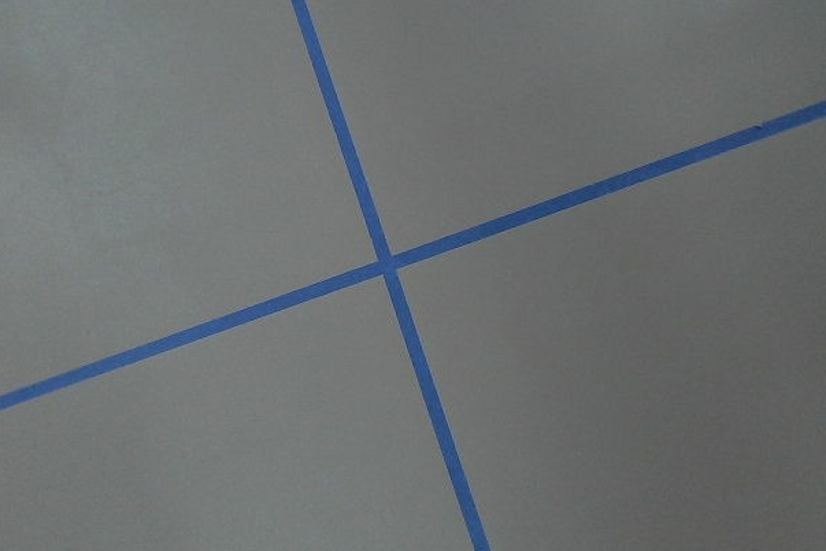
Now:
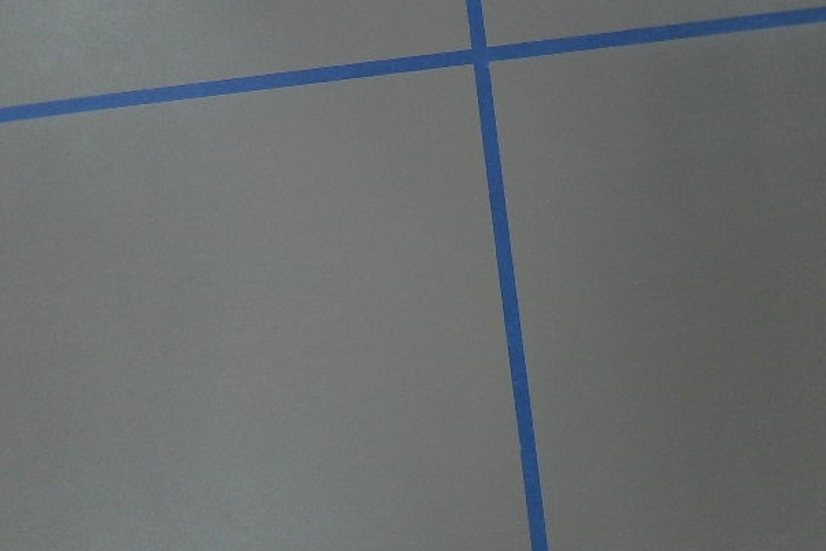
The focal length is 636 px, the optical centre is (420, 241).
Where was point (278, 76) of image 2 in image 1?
[212, 323]
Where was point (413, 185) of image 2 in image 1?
[351, 400]
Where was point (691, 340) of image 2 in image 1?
[644, 499]
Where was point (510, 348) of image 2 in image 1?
[474, 540]
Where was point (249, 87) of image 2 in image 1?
[189, 338]
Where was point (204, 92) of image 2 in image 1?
[150, 352]
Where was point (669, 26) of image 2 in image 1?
[554, 200]
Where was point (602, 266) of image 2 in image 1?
[542, 443]
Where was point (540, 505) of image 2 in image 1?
out of view
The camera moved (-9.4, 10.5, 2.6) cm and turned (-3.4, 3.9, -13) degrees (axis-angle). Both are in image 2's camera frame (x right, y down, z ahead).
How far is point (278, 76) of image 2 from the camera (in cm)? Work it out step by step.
Match in image 1: (212, 323)
Lens distortion: small
Corrected for the turn = (212, 323) rotated by (3.4, -3.9, 13) degrees = (155, 232)
Disparity in y = 232 - 76 = 156 px
Pixels from centre = 232 - 241 = -9 px
Depth = (focal length × move down - pixels from centre × move ahead) / disparity = (636 × 10.5 - (-9) × 2.6) / 156 = (6678 - (-23.4)) / 156 = 6701.4 / 156 = 43.0 cm
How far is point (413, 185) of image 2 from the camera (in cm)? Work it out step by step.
Match in image 1: (351, 400)
Lens distortion: small
Corrected for the turn = (351, 400) rotated by (3.4, -3.9, 13) degrees = (278, 338)
Disparity in y = 338 - 185 = 153 px
Pixels from centre = 338 - 241 = 97 px
Depth = (focal length × move down - pixels from centre × move ahead) / disparity = (636 × 10.5 - 97 × 2.6) / 153 = (6678 - 252.2) / 153 = 6425.8 / 153 = 42.0 cm
